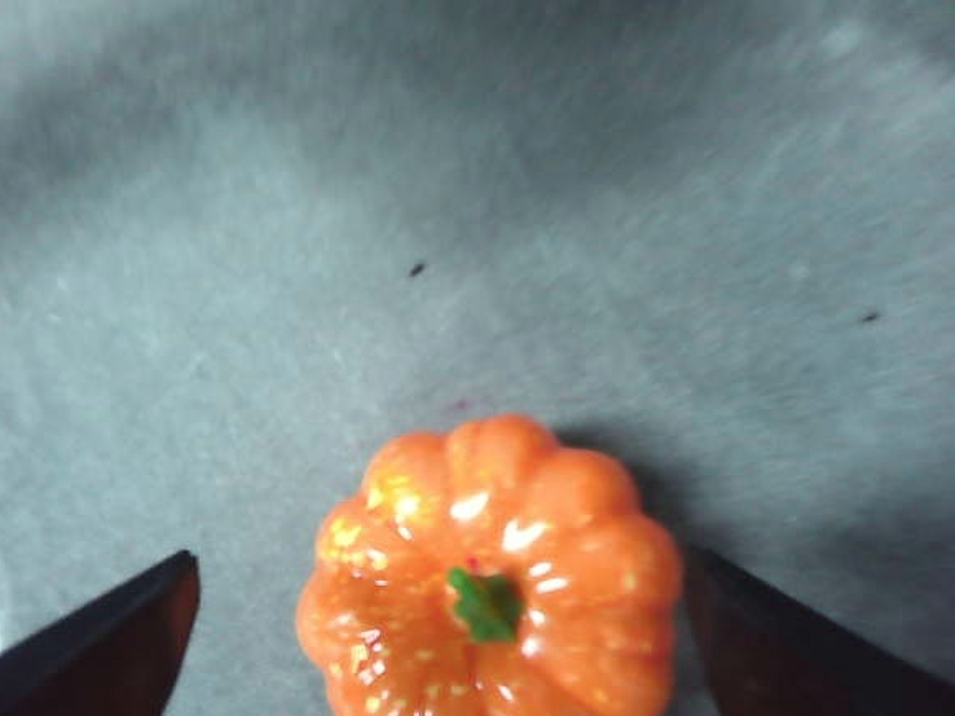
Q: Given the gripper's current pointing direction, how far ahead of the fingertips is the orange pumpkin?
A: ~0.010 m
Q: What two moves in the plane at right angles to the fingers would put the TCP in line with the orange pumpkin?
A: 0.007 m to the right / 0.018 m down
